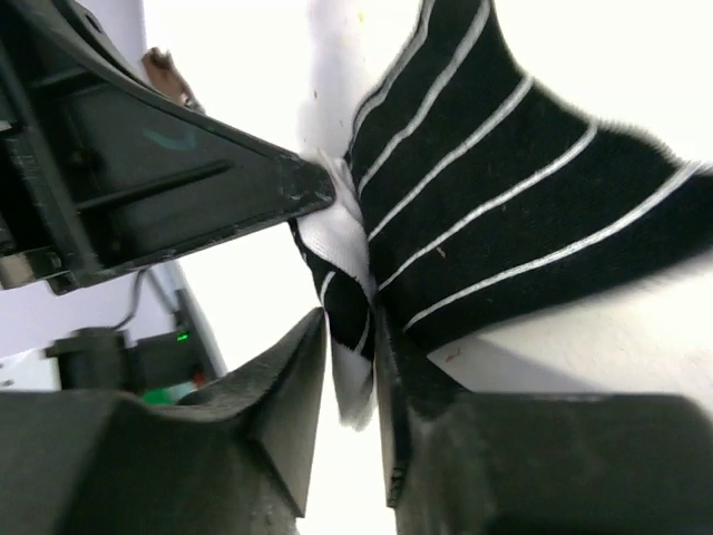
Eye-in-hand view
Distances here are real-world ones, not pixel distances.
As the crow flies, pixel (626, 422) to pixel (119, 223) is 15.6 cm.
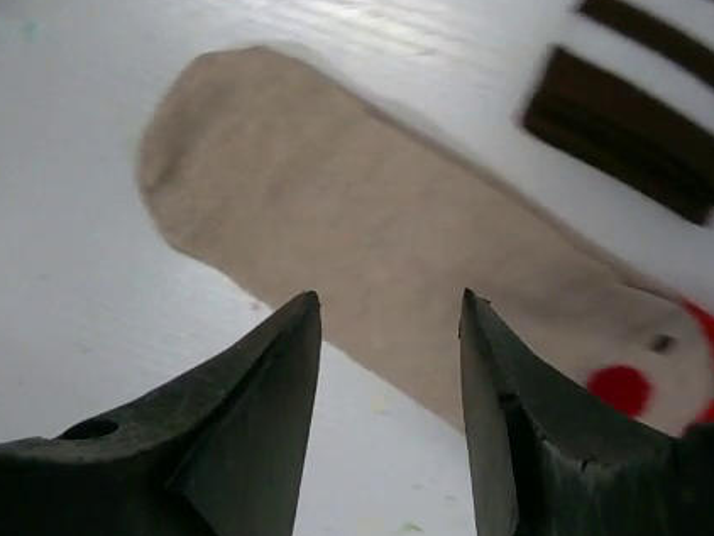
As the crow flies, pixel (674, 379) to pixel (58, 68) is 24.2 cm.
